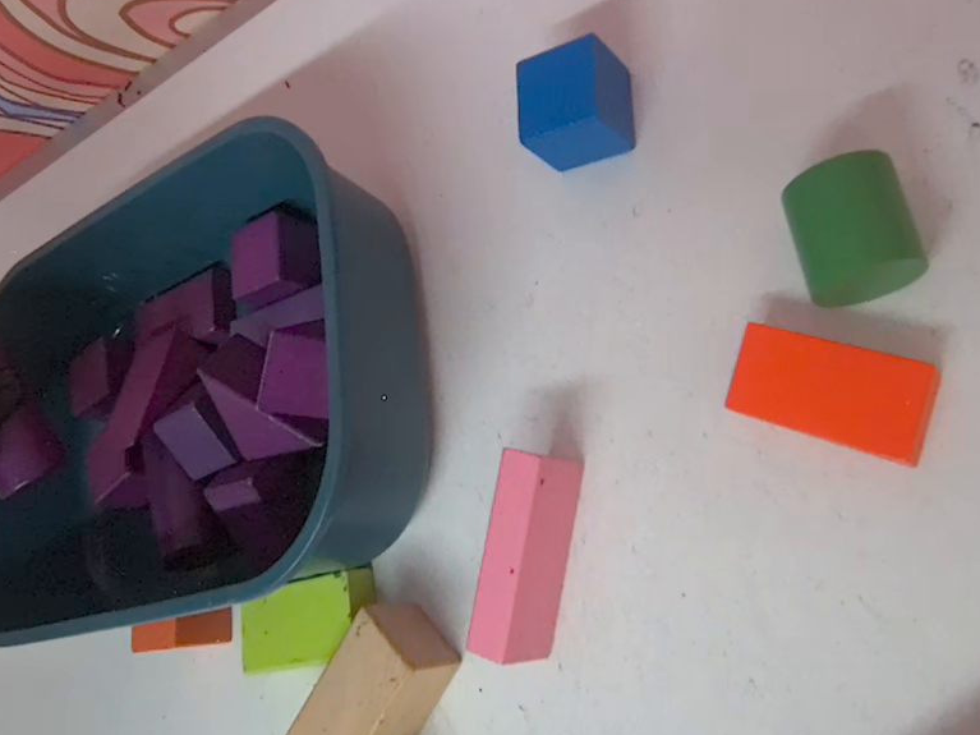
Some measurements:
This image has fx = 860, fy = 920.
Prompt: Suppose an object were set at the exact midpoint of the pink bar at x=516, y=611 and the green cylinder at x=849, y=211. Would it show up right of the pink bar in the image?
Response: yes

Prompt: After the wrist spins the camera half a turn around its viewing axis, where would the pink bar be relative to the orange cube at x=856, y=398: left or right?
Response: right

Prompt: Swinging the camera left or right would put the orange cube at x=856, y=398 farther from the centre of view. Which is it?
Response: left

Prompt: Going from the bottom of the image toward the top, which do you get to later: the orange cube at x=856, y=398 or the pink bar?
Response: the orange cube

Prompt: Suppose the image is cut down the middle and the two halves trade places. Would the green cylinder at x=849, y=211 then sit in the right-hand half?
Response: no

